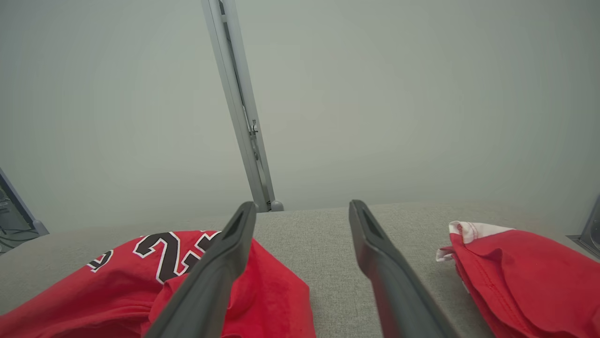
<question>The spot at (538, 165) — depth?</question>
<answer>Approximately 59.4 cm</answer>
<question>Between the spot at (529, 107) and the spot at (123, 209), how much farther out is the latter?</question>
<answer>Approximately 30.3 cm</answer>
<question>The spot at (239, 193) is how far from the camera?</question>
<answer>Approximately 75.7 cm</answer>
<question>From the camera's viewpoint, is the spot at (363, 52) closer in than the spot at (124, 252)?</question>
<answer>No</answer>
